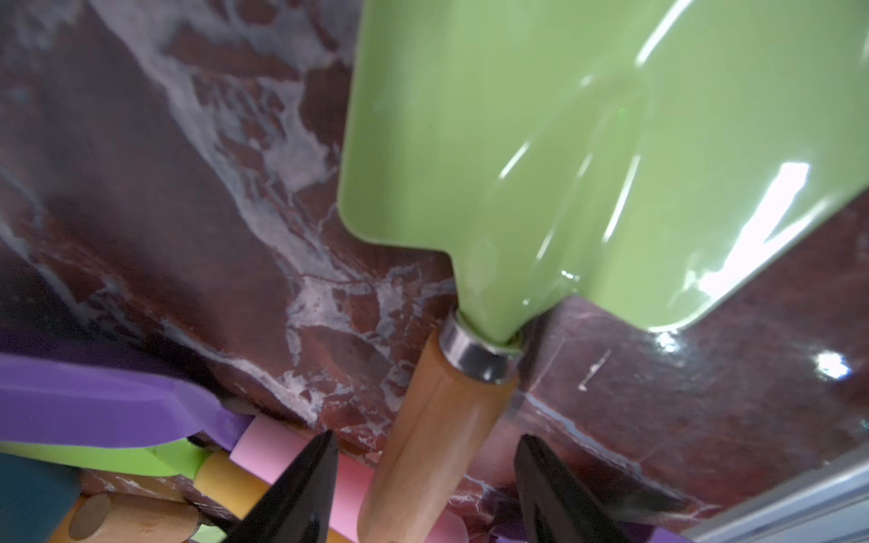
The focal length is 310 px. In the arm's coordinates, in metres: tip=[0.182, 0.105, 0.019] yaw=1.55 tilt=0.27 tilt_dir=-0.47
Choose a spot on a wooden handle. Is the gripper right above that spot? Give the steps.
Wooden handle: pixel (445, 433)
Spot straight below the gripper: (426, 447)
Error right in the image: about 0.005 m
Error up in the image: about 0.030 m
Image right, in the arm's axes = (cos(yaw), sin(yaw)) = (cos(1.55), sin(1.55)) = (0.021, 1.000)
Image up, in the arm's axes = (-sin(yaw), cos(yaw)) = (-1.000, 0.021)
Move = error right * image right + error up * image up = 0.005 * (0.021, 1.000) + 0.030 * (-1.000, 0.021) = (-0.030, 0.006) m
Goal = tip + move = (0.182, 0.105) + (-0.030, 0.006) = (0.152, 0.111) m
Length of the move = sqrt((-0.030)^2 + 0.006^2) = 0.031 m
Lined up (within 0.02 m)? 0.031 >= 0.02, so no
